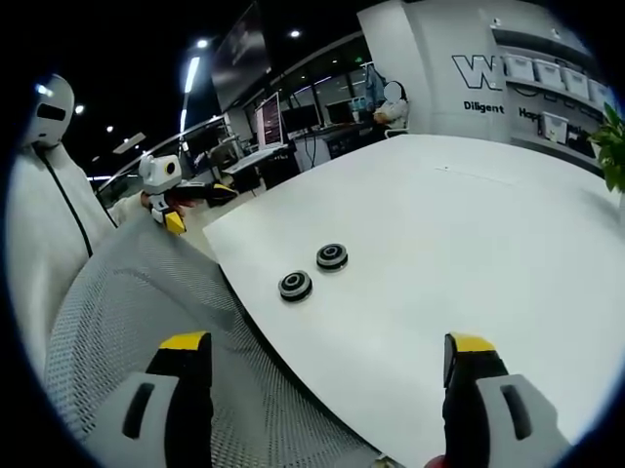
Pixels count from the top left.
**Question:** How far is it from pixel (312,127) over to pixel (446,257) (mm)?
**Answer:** 3000

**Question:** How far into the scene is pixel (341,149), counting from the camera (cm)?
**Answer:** 218.7

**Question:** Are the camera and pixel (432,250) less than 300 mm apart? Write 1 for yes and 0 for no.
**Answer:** 1

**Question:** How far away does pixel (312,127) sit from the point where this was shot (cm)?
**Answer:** 271.3

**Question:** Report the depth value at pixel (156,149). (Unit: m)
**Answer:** 3.595

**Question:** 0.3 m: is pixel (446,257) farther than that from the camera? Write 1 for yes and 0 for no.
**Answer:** 0

